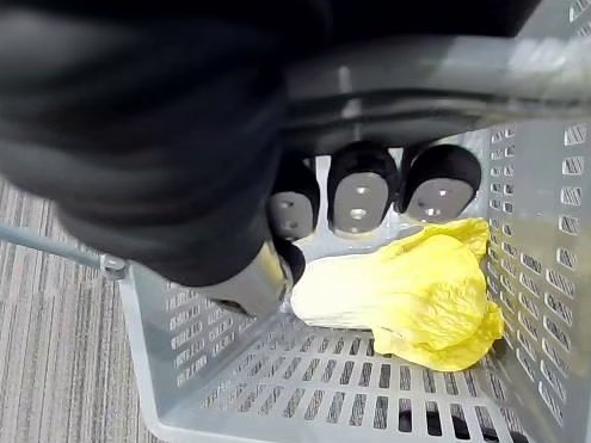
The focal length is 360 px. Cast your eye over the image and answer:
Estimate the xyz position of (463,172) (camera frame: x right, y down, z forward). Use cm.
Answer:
(4.1, -1.2, 9.2)

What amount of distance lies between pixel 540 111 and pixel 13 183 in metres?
0.091

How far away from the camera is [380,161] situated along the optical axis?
8.7cm

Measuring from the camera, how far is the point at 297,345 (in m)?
0.340

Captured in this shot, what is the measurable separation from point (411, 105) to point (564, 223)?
0.627 feet

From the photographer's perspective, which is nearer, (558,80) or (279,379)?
(558,80)

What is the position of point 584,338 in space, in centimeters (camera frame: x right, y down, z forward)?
(14.5, 5.9, 18.0)

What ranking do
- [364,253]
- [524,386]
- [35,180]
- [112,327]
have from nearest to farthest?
[35,180]
[524,386]
[364,253]
[112,327]

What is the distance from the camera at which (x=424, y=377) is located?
27.6cm

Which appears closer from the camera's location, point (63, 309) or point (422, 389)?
point (422, 389)

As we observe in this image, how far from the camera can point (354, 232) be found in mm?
106

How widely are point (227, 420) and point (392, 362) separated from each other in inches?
5.86

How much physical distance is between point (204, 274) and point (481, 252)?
327 mm

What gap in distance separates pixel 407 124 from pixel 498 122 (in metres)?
0.017

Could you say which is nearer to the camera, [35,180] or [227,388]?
[35,180]

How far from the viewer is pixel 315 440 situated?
227 millimetres

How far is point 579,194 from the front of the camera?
0.188 m

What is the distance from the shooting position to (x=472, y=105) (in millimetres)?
71

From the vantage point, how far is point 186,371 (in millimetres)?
275

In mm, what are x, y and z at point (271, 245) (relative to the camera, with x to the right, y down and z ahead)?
(-6, 6, 93)

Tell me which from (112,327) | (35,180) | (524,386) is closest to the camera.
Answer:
(35,180)

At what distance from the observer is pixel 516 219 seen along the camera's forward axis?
0.908 ft

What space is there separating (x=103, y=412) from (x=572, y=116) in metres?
0.750
